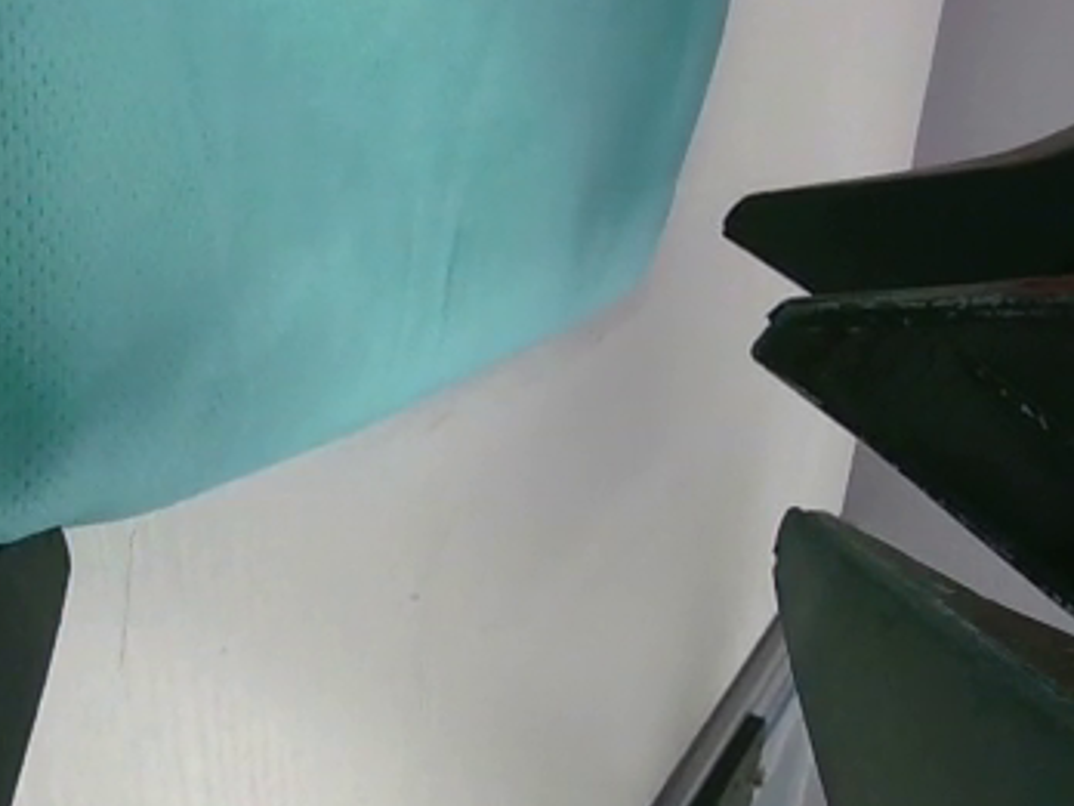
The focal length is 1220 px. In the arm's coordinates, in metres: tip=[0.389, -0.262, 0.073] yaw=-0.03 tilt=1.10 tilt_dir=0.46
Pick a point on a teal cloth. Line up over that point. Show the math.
Teal cloth: at (217, 13)
Spot straight below the gripper: (214, 473)
Offset right in the image ≈ 0.017 m
Offset up in the image ≈ 0.057 m
Image right, in the arm's axes = (cos(yaw), sin(yaw)) = (cos(-0.03), sin(-0.03)) = (1.000, -0.030)
Image up, in the arm's axes = (-sin(yaw), cos(yaw)) = (0.030, 1.000)
Move = offset right × image right + offset up × image up = 0.017 × (1.000, -0.030) + 0.057 × (0.030, 1.000) = (0.019, 0.056) m
Target = tip + move = (0.389, -0.262) + (0.019, 0.056) = (0.408, -0.206) m
Distance to move = √(0.019² + 0.056²) = 0.059 m
Already lined up (within 0.02 m)? 0.059 ≥ 0.02, so no
